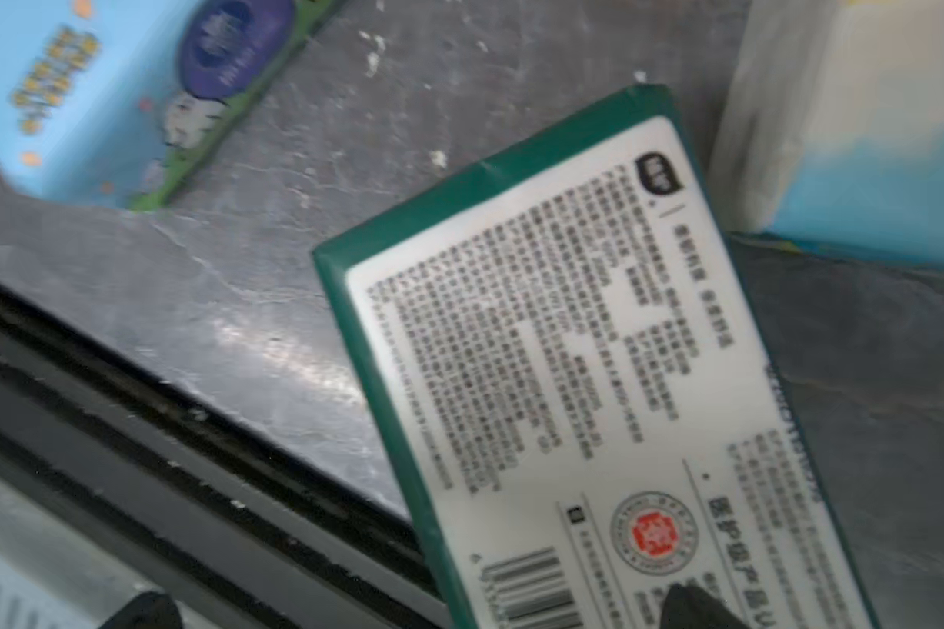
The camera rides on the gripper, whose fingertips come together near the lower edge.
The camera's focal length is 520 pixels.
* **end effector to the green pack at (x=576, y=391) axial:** 3.4 cm.
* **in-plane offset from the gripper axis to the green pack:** 3.4 cm right, then 2.3 cm up.
